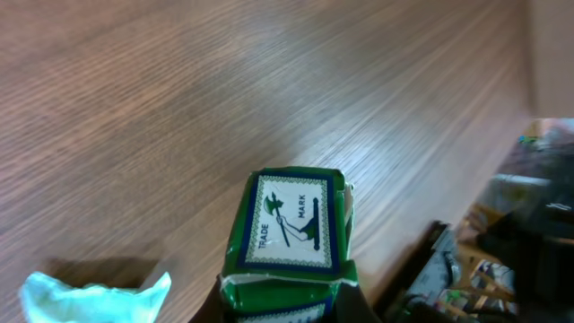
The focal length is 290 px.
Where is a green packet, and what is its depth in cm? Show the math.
Pixel: (288, 267)
Edge pixels: (228, 245), (348, 242)
Size in pixels = sqrt((348 - 228)^2 + (245 - 242)^2) = 120 px
Physical size: about 2.8 cm
Depth = focal length * physical size / size in pixels = 290 * 2.8 / 120 = 6.8 cm
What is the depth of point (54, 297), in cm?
16.6
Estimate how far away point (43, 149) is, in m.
0.174
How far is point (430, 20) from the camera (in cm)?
36.7
